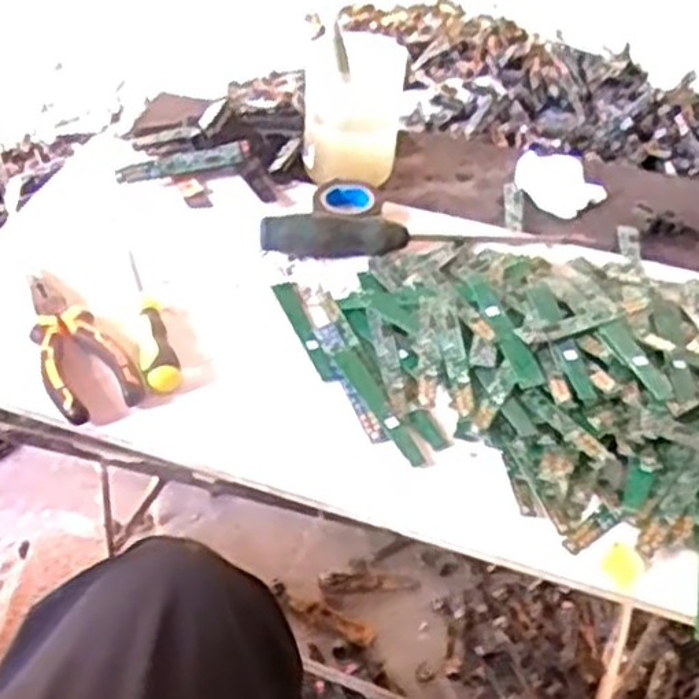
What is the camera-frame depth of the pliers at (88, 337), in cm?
59.7
